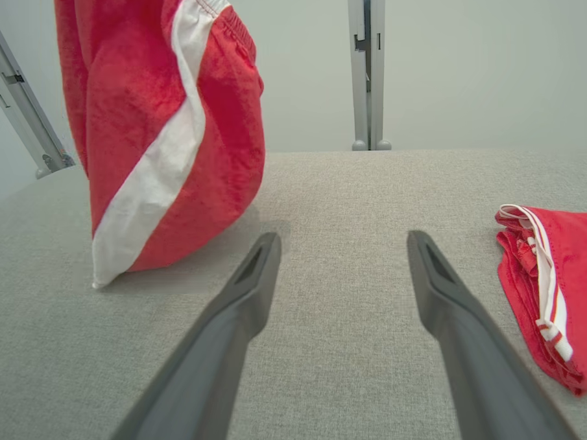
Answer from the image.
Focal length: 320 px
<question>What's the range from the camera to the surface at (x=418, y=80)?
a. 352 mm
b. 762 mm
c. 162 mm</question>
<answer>b.</answer>
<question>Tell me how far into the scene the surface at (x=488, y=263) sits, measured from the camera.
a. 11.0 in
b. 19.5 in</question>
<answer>a.</answer>
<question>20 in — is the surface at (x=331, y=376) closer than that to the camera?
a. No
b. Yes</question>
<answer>b.</answer>
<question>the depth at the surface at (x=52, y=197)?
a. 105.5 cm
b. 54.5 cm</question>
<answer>b.</answer>
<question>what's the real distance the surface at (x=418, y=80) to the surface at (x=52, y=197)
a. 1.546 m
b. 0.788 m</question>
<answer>b.</answer>
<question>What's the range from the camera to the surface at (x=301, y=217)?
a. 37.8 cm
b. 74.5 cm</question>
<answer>a.</answer>
